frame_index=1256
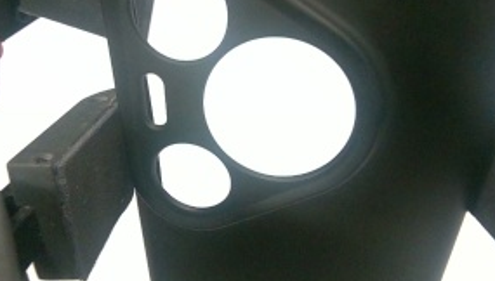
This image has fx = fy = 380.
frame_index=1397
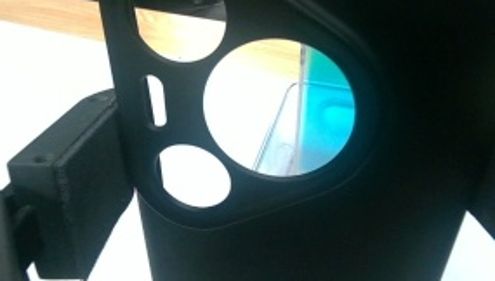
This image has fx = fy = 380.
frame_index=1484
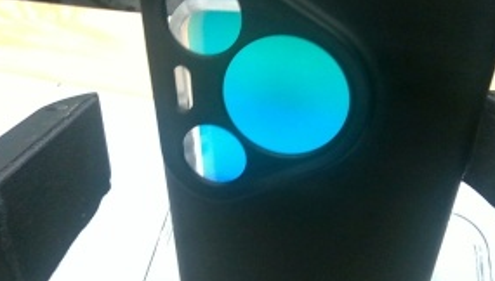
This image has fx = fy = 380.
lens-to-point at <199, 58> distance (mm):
88
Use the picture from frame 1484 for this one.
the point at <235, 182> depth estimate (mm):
104
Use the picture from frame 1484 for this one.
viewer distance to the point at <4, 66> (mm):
326
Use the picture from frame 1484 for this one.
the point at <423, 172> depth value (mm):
86
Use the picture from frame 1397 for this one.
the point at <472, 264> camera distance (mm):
225
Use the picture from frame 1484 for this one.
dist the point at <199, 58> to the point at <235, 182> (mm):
36
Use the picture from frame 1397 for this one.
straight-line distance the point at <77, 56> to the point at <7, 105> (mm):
88
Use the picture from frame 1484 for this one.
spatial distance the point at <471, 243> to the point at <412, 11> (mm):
134
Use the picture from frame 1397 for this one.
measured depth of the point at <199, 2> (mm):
1592
